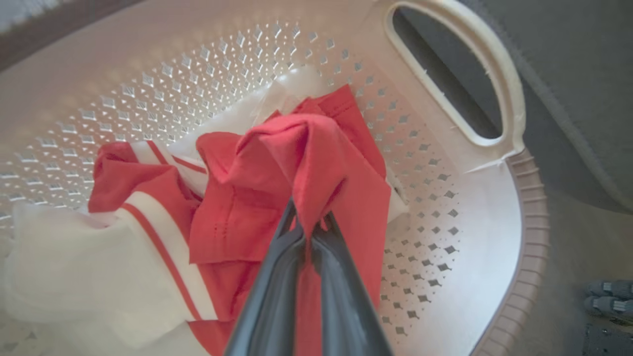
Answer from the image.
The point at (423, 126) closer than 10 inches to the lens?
Yes

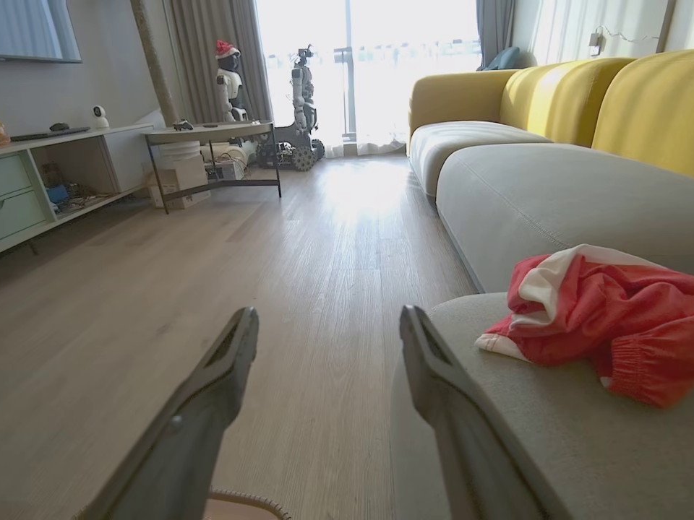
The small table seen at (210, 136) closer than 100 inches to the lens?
Yes

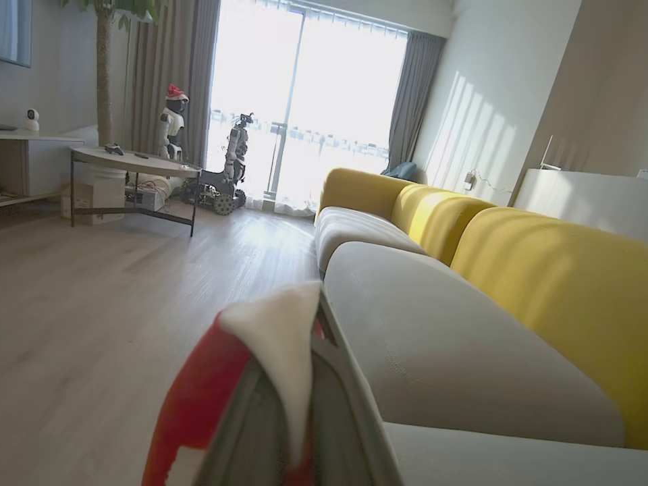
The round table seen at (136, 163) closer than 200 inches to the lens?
Yes

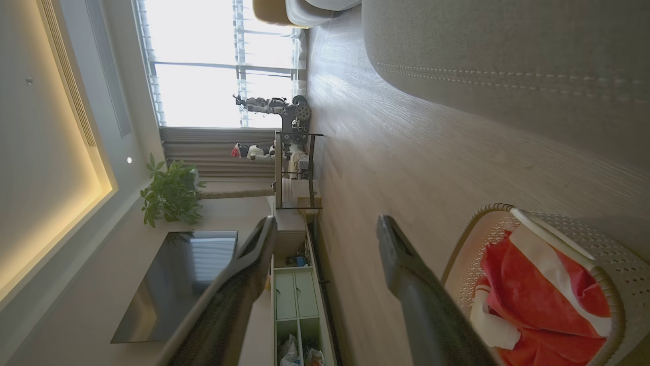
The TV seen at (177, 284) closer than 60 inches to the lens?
No

